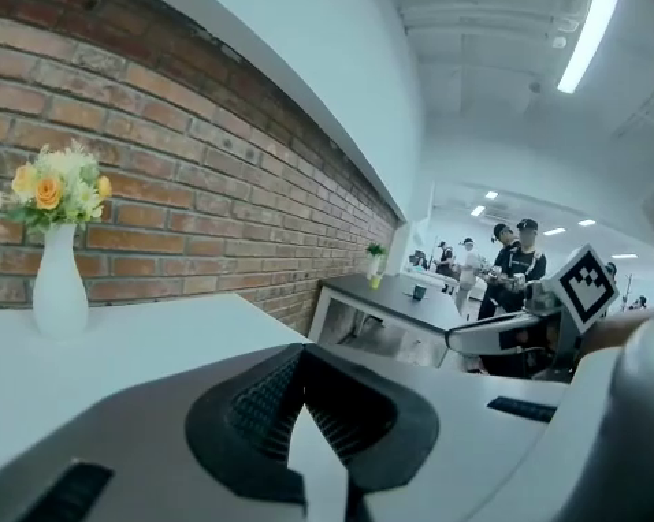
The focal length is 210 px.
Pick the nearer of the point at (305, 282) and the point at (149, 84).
the point at (149, 84)
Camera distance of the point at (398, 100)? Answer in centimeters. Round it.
119 cm
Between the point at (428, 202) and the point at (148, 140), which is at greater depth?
the point at (428, 202)
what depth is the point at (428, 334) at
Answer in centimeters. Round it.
88 cm
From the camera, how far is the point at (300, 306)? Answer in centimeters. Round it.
104 cm
